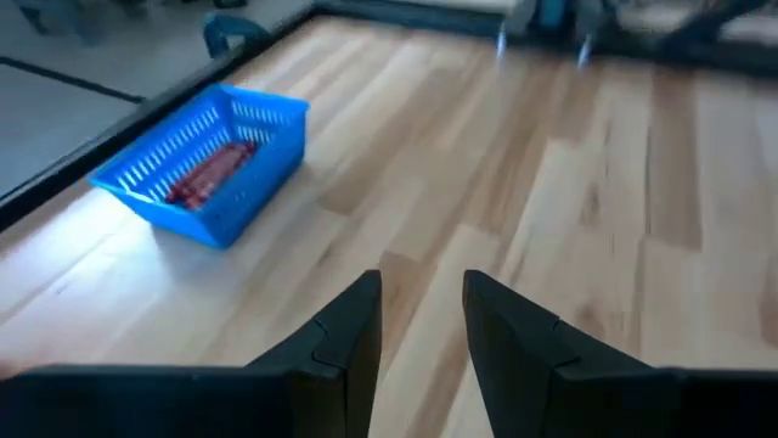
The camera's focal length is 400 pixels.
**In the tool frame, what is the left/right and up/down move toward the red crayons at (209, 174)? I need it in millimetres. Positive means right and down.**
-180, 28

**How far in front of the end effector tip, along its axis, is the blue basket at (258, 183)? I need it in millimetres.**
219

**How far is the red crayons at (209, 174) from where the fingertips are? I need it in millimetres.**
319

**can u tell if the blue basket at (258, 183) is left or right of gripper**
left

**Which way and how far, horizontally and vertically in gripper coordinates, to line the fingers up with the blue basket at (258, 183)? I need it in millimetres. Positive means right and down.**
-120, 25

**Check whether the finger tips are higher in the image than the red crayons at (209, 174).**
no

